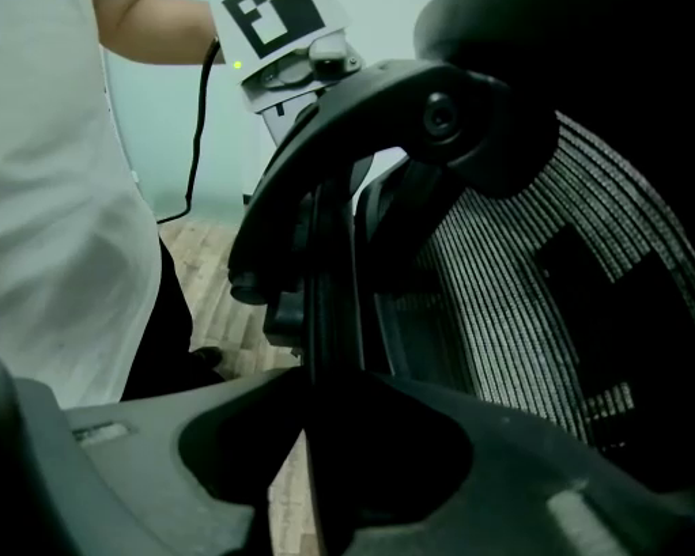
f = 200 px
Query: how far away is the spot at pixel (x=234, y=362) from the camera in this shot
Give it in centimetres. Number only.
Result: 105.6
Query: Camera-to-spot at pixel (x=312, y=89) range (centimetres)? Number only.
Result: 12.3
Query: How far from the camera would you say the spot at pixel (x=216, y=335) is (centimetres)? Number only.
Result: 108.6
Query: How far does the spot at pixel (x=214, y=210) lie from the point of view of this shot (centimetres)? Number only.
Result: 138.3
Query: Tell me the distance from the viewpoint to the spot at pixel (x=210, y=314). Give it in centimetres. Number only.
Result: 112.4
Query: Please determine how far apart the spot at pixel (x=214, y=210) and the spot at pixel (x=312, y=89) are. Give it in centimetres. Number only.
Result: 167.5
